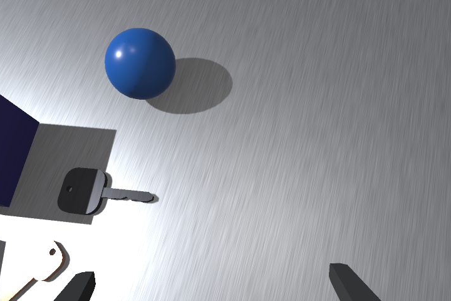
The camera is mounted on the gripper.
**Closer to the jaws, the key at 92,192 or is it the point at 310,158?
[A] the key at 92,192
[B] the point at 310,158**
[B]

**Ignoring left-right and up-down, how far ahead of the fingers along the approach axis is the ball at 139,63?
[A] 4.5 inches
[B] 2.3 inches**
[A]

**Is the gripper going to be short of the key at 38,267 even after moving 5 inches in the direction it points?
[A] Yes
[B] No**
[B]

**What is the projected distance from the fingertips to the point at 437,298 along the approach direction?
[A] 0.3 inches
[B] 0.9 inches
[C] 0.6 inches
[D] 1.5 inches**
[D]

